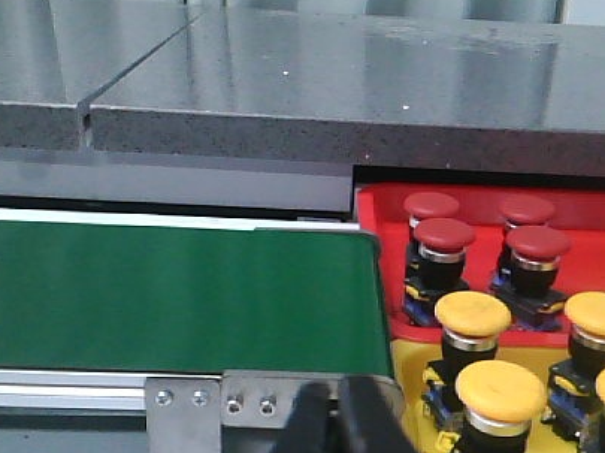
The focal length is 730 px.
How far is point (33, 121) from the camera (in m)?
0.597
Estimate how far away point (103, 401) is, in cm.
32.5
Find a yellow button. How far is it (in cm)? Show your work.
Pixel: (502, 390)
Edge pixels: (458, 380), (545, 402)
Span in pixels = √((545 - 458)² + (402 - 380)²) = 90 px
Real span ≈ 3.7 cm
Depth = focal length × real span / span in pixels = 730 × 3.7 / 90 = 30.0 cm
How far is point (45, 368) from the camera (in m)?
0.321
